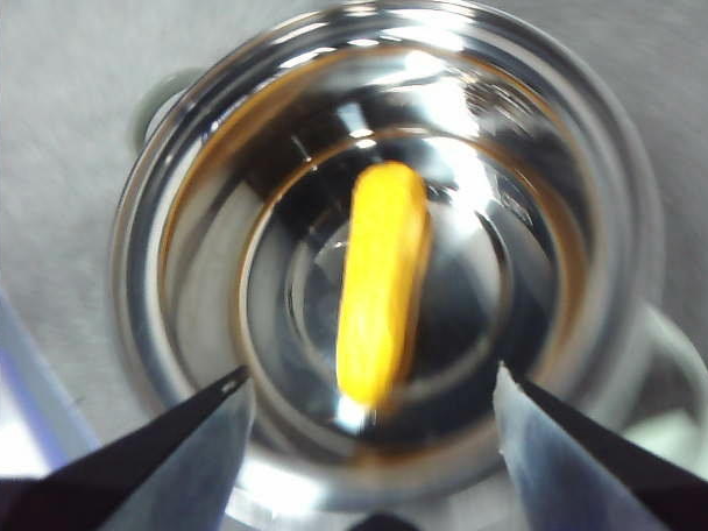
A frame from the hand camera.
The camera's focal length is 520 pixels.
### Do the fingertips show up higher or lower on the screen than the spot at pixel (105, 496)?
higher

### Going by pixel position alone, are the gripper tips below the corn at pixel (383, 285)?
yes

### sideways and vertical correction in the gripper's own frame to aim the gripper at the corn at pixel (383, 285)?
right 0.2 inches and down 1.1 inches

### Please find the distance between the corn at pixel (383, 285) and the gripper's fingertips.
5.2 inches

